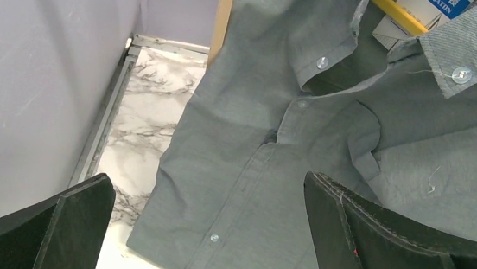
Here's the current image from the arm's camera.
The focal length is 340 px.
The left/right gap between the gripper fingers and the shirt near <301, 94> measures 9.9 centimeters to the right.
Measured from the fingertips, the yellow bar near <398, 14> is 25.8 centimeters away.
The estimated depth of the shirt from the camera is 39.7 centimeters.
